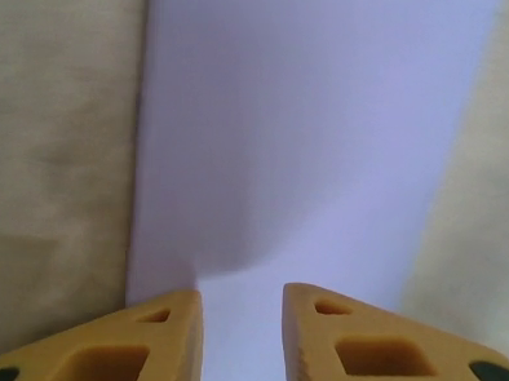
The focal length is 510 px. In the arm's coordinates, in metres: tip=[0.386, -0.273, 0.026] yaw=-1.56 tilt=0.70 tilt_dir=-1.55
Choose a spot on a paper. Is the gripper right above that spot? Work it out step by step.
Paper: pixel (304, 100)
Where the gripper would land: (219, 289)
Offset right in the picture ≈ 0.017 m
Offset up in the picture ≈ 0.037 m
Picture right, in the arm's axes = (cos(yaw), sin(yaw)) = (cos(-1.56), sin(-1.56)) = (0.011, -1.000)
Picture up, in the arm's axes = (-sin(yaw), cos(yaw)) = (1.000, 0.011)
Move = offset right × picture right + offset up × picture up = 0.017 × (0.011, -1.000) + 0.037 × (1.000, 0.011) = (0.037, -0.017) m
New position = tip + move = (0.386, -0.273) + (0.037, -0.017) = (0.423, -0.290) m
Distance to move = √(0.037² + (-0.017)²) = 0.041 m
Lined up (within 0.02 m)? 0.041 ≥ 0.02, so no
